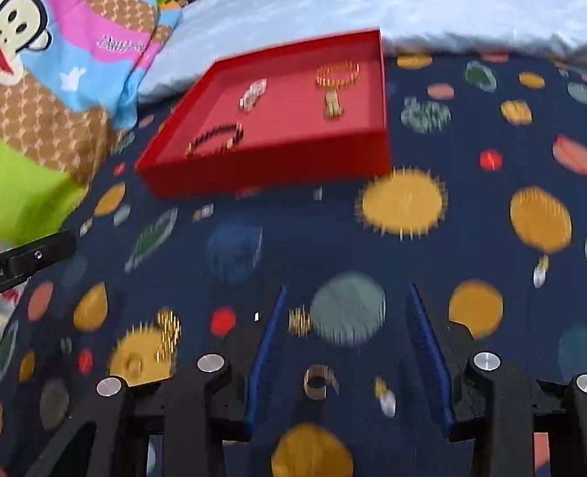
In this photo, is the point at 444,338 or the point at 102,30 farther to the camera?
the point at 102,30

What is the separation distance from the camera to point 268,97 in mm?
427

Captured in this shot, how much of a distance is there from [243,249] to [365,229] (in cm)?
9.4

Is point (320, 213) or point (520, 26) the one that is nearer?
point (320, 213)

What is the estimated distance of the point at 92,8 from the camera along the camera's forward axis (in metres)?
0.564

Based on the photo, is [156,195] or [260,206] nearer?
[260,206]

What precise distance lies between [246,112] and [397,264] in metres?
0.291

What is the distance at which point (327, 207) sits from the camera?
277 mm

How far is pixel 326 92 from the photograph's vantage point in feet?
1.305

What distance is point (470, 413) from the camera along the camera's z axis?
0.062m

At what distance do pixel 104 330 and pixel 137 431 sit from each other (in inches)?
9.35

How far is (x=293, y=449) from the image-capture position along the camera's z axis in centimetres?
17.4

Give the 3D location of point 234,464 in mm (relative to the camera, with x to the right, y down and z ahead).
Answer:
(-40, 134, 176)

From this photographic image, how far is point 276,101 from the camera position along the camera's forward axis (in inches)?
16.35

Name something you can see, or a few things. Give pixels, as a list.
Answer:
- ring (321, 380)

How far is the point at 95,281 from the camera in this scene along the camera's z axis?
0.307 metres

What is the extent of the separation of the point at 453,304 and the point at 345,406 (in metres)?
0.089

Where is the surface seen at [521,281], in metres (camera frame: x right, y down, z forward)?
(0.143, 0.030, 0.189)
